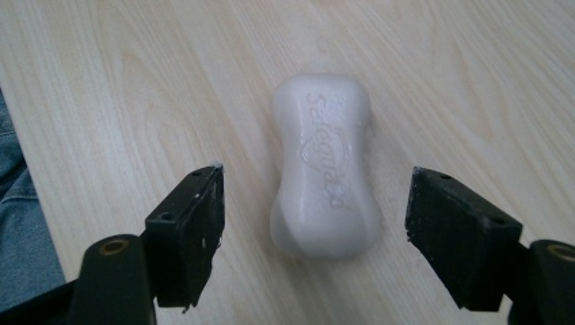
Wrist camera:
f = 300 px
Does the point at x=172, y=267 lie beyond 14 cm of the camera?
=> No
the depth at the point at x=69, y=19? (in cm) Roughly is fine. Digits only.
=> 18
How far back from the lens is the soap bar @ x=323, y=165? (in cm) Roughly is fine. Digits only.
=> 13
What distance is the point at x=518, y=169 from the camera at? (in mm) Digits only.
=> 170
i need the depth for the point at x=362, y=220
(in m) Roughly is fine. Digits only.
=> 0.13
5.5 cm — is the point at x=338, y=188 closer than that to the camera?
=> No
